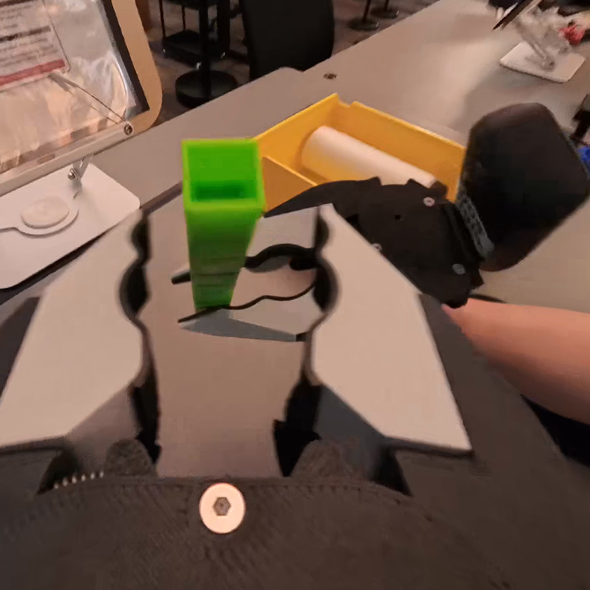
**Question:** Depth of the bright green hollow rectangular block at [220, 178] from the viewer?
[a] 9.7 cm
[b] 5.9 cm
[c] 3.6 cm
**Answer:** [a] 9.7 cm

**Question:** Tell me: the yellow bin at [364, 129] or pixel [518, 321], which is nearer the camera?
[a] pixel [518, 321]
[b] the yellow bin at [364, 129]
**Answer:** [a] pixel [518, 321]

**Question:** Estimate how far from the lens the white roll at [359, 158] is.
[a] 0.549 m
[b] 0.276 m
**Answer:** [a] 0.549 m

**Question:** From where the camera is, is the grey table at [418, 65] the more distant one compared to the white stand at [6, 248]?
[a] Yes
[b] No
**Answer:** [a] Yes

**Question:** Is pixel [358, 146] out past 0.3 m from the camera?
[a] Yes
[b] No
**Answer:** [a] Yes

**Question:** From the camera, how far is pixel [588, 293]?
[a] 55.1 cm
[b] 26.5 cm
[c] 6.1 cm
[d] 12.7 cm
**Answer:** [a] 55.1 cm

